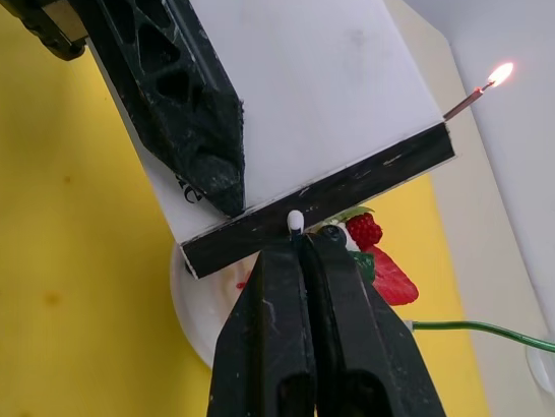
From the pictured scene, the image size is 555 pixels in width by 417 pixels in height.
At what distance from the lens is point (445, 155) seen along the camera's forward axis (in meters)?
0.118

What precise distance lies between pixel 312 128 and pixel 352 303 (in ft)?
0.191

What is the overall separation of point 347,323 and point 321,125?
63 millimetres

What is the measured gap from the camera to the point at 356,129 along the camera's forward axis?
0.113m

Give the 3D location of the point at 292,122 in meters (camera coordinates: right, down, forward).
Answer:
(0.004, -0.024, 0.112)

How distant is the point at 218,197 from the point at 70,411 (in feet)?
0.412

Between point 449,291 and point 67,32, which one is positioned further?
point 449,291

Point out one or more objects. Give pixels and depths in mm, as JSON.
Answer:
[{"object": "black striking strip", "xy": [326, 202], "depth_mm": 114}, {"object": "white-headed match", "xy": [295, 220], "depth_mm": 108}]

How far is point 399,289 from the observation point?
0.643 ft

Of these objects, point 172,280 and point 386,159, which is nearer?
point 386,159

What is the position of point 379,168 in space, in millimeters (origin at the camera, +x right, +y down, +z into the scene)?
(30, -12, 115)

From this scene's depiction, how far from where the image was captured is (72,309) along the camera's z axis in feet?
0.573

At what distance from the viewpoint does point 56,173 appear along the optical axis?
19.2 centimetres

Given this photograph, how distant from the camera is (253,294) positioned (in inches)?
2.96

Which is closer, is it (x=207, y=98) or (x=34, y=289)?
(x=207, y=98)

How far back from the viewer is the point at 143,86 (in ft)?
0.315

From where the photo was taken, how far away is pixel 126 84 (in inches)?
3.92

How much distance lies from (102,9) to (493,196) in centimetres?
66.0
